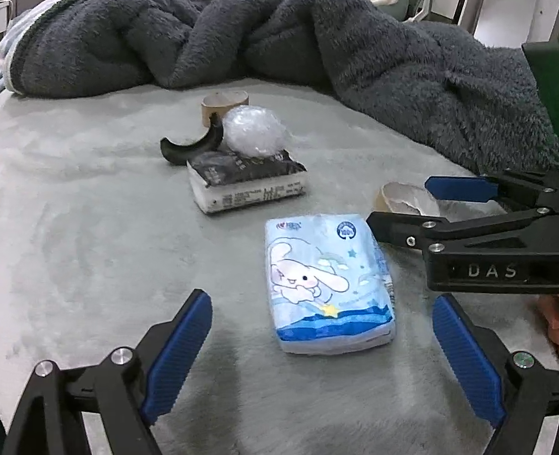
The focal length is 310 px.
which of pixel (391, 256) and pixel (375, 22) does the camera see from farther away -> pixel (375, 22)
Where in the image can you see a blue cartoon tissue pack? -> (329, 282)
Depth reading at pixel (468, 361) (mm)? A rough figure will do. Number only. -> 75
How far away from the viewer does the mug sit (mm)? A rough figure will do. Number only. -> Not in view
